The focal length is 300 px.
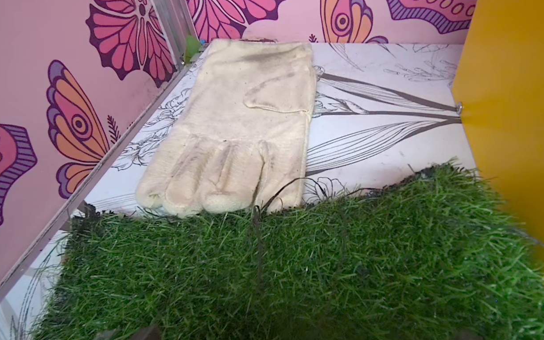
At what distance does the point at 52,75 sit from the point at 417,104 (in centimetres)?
35.7

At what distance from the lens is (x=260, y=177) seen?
23.7cm

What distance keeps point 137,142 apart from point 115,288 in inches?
6.21

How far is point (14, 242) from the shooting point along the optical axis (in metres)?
0.296

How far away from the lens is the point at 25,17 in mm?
290

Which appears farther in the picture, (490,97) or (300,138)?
(300,138)

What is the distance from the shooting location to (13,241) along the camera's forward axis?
295 millimetres

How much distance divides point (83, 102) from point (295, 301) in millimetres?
321

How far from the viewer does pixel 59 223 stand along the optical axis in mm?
320

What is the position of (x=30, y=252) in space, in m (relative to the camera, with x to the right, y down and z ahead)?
(-0.225, 0.073, 0.305)

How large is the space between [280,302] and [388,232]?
7.0 cm

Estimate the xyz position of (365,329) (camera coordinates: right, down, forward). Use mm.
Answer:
(45, 72, 137)

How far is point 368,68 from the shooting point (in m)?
0.333

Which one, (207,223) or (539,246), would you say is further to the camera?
(207,223)

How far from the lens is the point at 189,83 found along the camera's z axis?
14.74 inches

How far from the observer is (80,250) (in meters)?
0.214

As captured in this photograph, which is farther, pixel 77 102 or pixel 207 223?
pixel 77 102

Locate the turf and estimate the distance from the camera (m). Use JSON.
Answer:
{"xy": [309, 262], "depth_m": 0.166}
